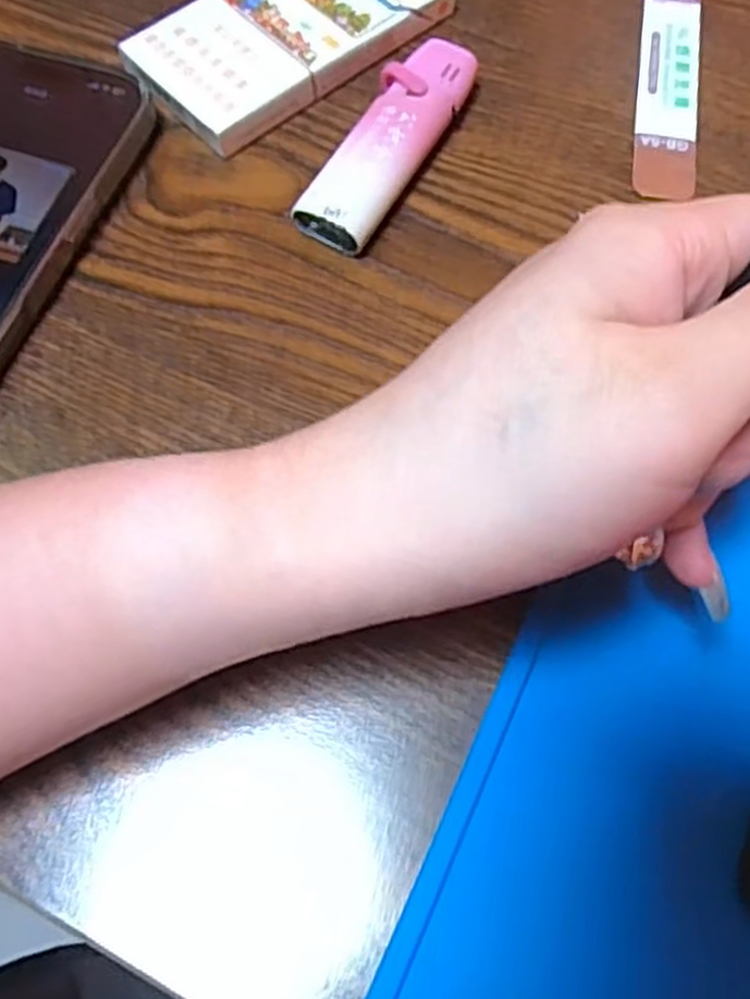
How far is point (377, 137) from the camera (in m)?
0.265
